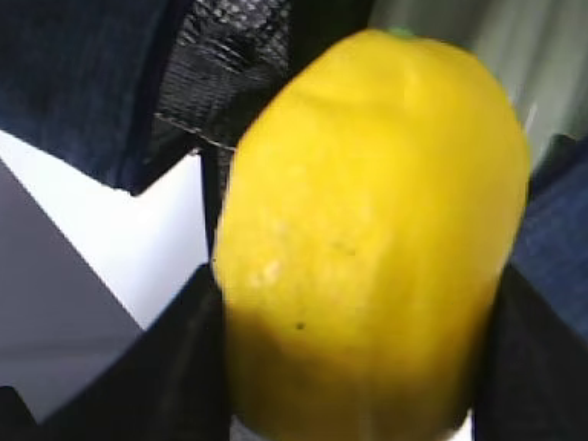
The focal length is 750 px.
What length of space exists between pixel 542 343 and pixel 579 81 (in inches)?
5.93

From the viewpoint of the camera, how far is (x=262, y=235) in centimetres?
10.5

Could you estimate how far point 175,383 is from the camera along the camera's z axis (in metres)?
0.087

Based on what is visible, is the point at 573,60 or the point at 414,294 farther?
the point at 573,60

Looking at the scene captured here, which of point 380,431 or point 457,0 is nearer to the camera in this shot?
point 380,431

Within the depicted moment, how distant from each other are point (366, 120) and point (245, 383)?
0.042 m

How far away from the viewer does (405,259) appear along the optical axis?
9.9 cm

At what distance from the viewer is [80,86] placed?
0.181m

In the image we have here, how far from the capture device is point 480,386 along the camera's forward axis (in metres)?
0.108

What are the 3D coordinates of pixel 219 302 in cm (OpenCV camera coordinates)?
(-1.0, 1.1, 10.7)

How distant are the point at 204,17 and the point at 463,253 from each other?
0.225 metres

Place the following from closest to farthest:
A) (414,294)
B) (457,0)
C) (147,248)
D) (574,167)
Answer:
(414,294) < (574,167) < (457,0) < (147,248)

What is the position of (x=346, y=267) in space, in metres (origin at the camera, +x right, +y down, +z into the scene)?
(0.007, 0.006, 0.100)

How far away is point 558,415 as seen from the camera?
0.077 meters

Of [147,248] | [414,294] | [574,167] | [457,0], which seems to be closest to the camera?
[414,294]

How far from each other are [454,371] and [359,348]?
0.57 inches

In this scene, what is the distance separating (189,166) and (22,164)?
0.197 m

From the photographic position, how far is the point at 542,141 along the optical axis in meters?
0.227

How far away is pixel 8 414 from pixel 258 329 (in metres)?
0.461

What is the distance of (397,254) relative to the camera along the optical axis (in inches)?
3.88

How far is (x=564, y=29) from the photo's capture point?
8.70 inches

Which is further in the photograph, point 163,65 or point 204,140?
point 204,140

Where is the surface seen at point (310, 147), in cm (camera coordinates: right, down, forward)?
(0.2, -1.0, 10.4)
